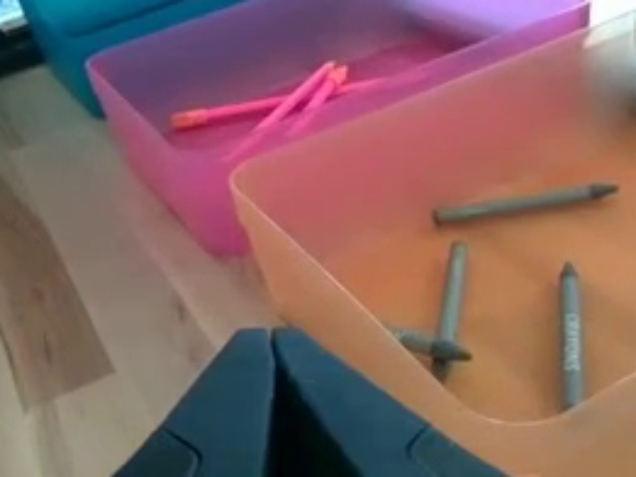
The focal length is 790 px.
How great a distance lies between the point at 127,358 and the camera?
1.160 feet

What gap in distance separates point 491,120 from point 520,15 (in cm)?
13.7

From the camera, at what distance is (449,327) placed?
13.43 inches

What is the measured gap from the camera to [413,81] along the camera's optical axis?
16.33 inches

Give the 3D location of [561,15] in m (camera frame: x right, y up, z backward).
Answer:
(0.128, 0.119, -0.442)

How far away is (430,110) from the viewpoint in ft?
1.27

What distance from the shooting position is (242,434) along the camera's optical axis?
7.3 cm

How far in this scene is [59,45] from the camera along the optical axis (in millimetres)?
611

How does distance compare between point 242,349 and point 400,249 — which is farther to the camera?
point 400,249

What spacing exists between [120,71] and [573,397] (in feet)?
1.16

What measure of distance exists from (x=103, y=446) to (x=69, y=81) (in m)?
0.40

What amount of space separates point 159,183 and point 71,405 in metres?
0.16

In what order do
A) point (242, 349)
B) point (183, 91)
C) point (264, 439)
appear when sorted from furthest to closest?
point (183, 91), point (242, 349), point (264, 439)

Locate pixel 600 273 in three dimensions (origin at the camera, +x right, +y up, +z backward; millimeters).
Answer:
(121, -15, -365)

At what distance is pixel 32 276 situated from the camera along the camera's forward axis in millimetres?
419

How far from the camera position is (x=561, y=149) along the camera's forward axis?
0.44 m

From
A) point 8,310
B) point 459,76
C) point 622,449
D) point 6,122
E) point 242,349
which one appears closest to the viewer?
point 242,349

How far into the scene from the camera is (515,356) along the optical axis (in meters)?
0.33

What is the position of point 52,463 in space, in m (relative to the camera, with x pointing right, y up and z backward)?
(-0.107, -0.091, -0.306)

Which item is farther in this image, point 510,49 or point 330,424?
point 510,49

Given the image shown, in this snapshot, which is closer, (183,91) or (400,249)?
(400,249)

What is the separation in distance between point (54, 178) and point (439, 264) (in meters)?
0.27
